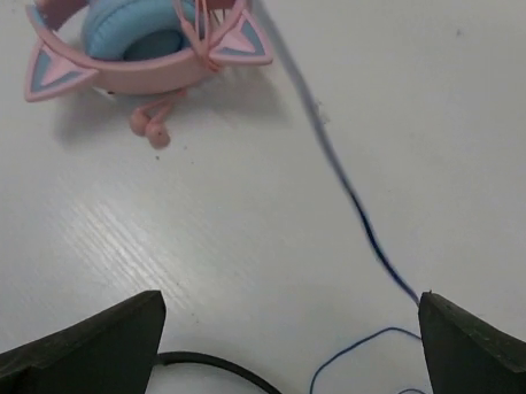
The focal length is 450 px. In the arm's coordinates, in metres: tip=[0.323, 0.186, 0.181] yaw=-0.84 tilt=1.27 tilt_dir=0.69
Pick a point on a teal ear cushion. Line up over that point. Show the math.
Teal ear cushion: pixel (131, 24)
Going straight down, the gripper lands at: (271, 368)
Gap right in the image ≈ -0.104 m
Gap up in the image ≈ 0.211 m
Image right, in the arm's axes = (cos(yaw), sin(yaw)) = (cos(-0.84), sin(-0.84)) = (0.667, -0.745)
Image up, in the arm's axes = (-sin(yaw), cos(yaw)) = (0.745, 0.667)
Move = gap right · image right + gap up · image up = -0.104 · (0.667, -0.745) + 0.211 · (0.745, 0.667) = (0.088, 0.218) m
Goal = tip + move = (0.323, 0.186) + (0.088, 0.218) = (0.411, 0.404) m
Length of the move = √(0.088² + 0.218²) = 0.235 m
Already lined up (within 0.02 m)? 0.235 ≥ 0.02, so no
